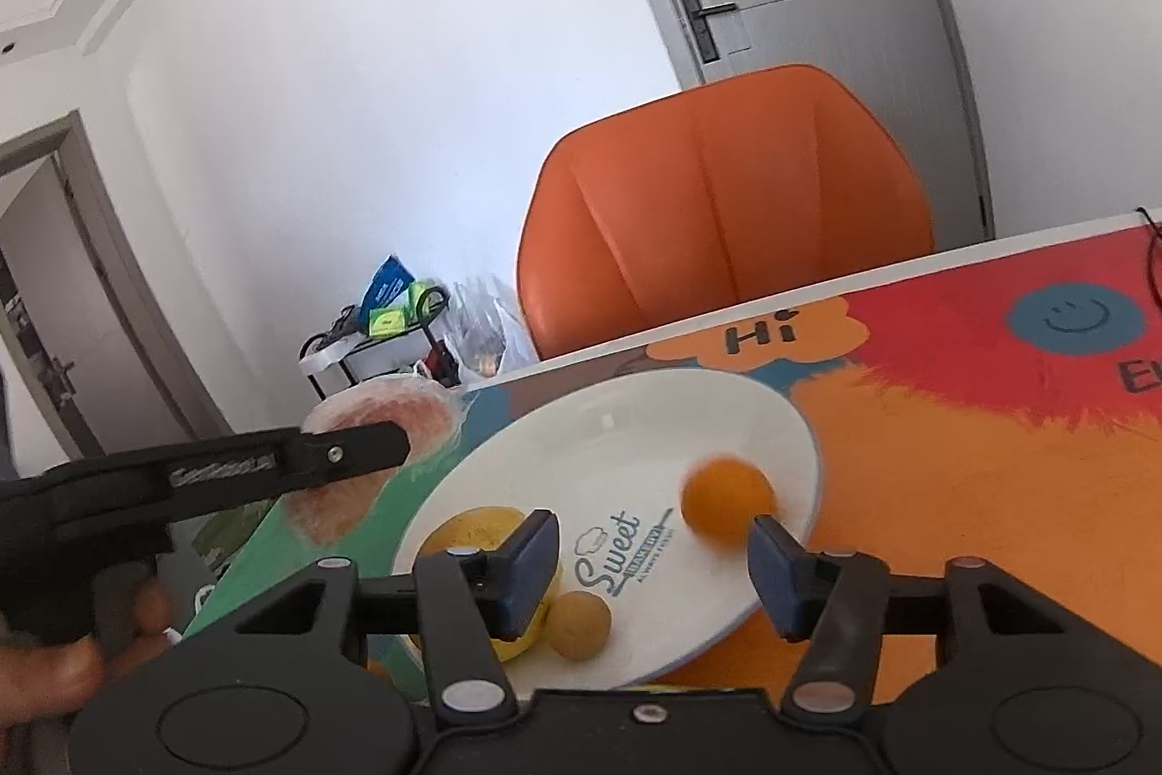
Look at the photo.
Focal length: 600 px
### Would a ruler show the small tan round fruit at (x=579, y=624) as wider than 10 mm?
Yes

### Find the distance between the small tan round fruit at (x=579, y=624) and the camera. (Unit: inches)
8.3

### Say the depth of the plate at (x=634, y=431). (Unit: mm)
322

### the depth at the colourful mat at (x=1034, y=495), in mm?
213

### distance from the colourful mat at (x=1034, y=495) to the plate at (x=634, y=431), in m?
0.205

